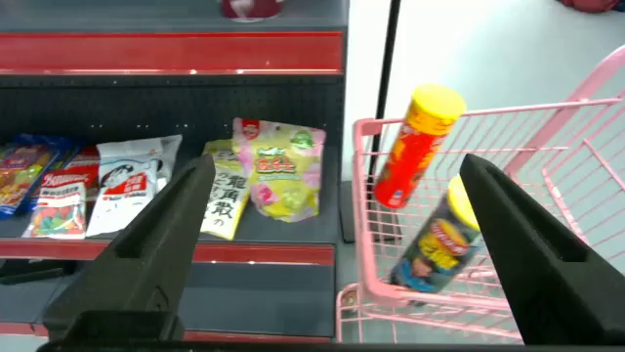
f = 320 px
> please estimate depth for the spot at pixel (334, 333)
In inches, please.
34.9 inches.
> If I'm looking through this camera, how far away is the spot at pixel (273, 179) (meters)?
0.603 meters.
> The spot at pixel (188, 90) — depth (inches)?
27.9 inches.
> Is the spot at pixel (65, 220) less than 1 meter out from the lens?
Yep.
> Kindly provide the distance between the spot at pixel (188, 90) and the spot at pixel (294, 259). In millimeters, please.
432 millimeters.
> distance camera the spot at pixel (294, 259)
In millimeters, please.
642 millimeters.
